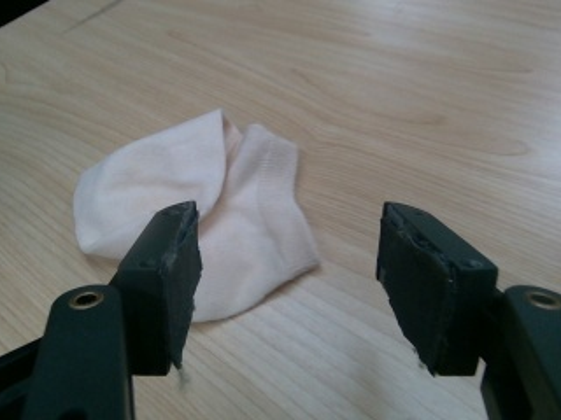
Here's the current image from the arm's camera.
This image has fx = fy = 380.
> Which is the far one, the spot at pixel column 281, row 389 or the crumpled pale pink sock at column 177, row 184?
The crumpled pale pink sock at column 177, row 184.
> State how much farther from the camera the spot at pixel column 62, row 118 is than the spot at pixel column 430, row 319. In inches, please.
6.6 in.
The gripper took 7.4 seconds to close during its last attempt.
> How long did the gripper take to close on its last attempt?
It took 7.4 seconds to close.
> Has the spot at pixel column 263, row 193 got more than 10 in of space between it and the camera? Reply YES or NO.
NO.
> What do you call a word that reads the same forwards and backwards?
It is called a palindrome.
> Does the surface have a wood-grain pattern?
Yes, it does.
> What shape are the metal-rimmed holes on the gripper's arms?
Round.
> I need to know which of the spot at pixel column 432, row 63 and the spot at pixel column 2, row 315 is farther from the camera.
The spot at pixel column 432, row 63.
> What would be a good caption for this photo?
A robot gripper reaches toward a piece of folded fabric on a table.
